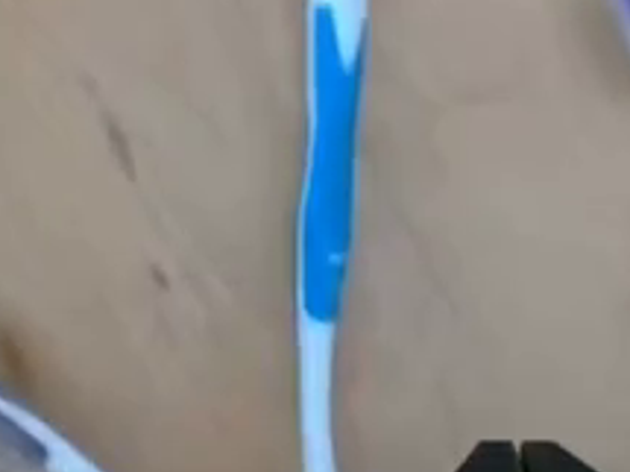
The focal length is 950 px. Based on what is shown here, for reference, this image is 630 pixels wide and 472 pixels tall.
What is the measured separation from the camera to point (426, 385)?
0.624 feet

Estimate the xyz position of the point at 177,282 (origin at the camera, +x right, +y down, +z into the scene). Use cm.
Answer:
(-2.7, 1.0, 19.2)

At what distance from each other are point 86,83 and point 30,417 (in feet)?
0.221

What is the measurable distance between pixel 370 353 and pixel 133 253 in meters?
0.051

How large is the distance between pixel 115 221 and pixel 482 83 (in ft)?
0.266

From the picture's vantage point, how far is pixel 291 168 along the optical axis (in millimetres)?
198

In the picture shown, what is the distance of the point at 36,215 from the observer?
19.4cm

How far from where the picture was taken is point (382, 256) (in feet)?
0.640

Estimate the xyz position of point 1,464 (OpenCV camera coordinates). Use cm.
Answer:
(-5.9, 4.3, 18.3)

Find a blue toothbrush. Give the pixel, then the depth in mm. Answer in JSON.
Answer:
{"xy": [323, 165], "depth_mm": 192}

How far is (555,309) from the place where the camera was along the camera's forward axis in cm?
19.4

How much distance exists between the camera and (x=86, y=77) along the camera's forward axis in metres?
0.200

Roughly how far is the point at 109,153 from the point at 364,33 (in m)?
0.058

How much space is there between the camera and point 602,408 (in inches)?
7.49

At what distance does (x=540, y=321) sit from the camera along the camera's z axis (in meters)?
0.193
